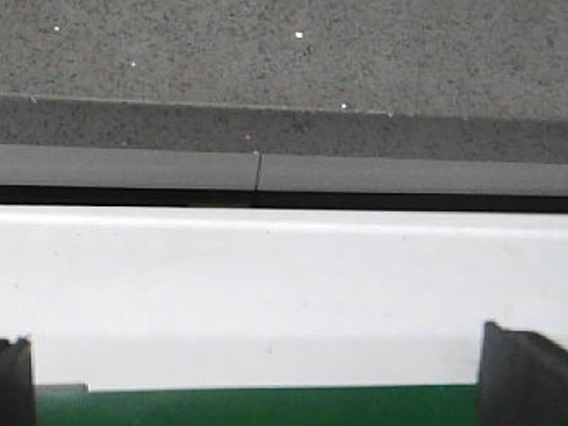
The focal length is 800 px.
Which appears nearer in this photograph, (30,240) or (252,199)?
(30,240)

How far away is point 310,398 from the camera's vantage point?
38.7 centimetres

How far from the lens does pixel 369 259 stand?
21.40 inches

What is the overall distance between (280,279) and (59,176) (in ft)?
0.535

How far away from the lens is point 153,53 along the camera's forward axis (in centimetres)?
51.1

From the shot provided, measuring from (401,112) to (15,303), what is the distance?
26.5 cm

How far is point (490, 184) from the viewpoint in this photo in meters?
0.579

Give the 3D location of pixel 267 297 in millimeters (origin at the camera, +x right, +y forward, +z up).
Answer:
(-10, 511, -54)

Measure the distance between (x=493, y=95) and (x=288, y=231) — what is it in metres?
0.161

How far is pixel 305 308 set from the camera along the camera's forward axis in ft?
1.669

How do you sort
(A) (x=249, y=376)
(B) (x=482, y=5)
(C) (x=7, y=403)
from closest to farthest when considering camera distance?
(C) (x=7, y=403) → (A) (x=249, y=376) → (B) (x=482, y=5)

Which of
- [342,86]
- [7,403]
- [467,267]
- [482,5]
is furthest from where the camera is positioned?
[482,5]

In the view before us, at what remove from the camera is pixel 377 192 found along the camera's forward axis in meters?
0.581

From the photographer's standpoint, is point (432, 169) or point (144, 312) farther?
point (432, 169)

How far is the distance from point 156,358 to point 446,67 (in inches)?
10.52

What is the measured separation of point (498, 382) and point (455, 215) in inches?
18.92

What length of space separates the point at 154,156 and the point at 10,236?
0.107 metres

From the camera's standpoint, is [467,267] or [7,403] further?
[467,267]

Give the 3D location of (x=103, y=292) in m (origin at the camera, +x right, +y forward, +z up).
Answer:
(-0.112, 0.497, -0.049)

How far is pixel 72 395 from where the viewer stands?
0.371 m

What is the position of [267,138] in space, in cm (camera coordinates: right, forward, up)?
(-1.0, 50.8, 4.7)

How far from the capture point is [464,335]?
511 millimetres

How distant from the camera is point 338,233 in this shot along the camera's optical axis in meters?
0.556
